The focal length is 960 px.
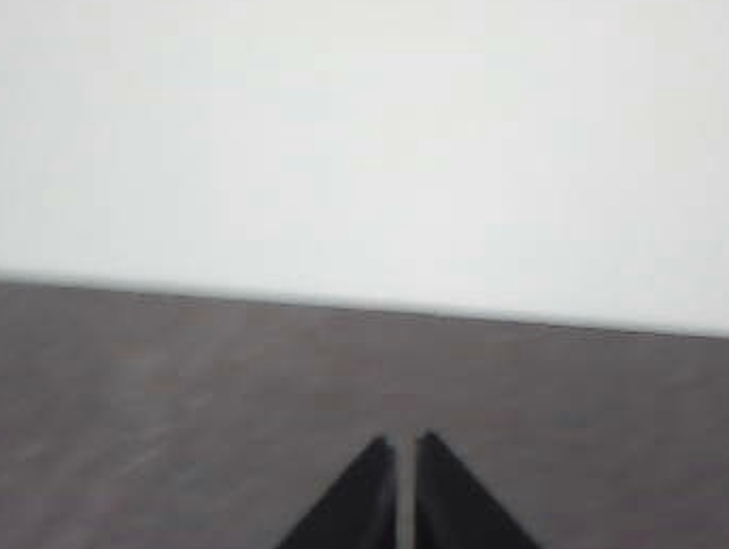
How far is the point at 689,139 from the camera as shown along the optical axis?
700 millimetres

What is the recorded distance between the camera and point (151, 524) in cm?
52.4

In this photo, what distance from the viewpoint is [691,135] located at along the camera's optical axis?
698 millimetres

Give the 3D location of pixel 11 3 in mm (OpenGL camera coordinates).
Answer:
(-263, 203, -721)

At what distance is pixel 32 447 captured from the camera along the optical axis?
23.16 inches

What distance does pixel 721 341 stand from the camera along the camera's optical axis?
74.9 centimetres

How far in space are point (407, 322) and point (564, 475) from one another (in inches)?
8.64

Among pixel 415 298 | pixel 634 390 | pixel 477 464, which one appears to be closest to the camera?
pixel 477 464

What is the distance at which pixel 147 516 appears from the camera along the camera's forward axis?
530 mm

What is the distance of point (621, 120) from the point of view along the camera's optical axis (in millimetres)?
700

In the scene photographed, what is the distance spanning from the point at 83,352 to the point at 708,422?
0.437 m

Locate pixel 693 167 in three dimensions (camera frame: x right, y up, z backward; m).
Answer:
(0.246, 0.080, -0.707)

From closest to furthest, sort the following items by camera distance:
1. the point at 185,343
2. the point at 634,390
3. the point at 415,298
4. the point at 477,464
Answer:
1. the point at 477,464
2. the point at 634,390
3. the point at 185,343
4. the point at 415,298

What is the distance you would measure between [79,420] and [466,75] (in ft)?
1.178

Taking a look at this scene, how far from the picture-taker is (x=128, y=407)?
63.3 cm

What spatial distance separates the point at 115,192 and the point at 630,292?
0.416 meters

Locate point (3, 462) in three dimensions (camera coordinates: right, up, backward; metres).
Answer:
(-0.210, -0.109, -0.573)

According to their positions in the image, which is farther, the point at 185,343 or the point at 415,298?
the point at 415,298

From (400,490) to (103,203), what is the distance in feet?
1.202

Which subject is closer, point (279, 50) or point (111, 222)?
point (279, 50)

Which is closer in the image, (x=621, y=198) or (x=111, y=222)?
(x=621, y=198)

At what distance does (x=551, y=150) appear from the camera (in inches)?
28.13

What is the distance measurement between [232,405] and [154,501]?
0.359ft
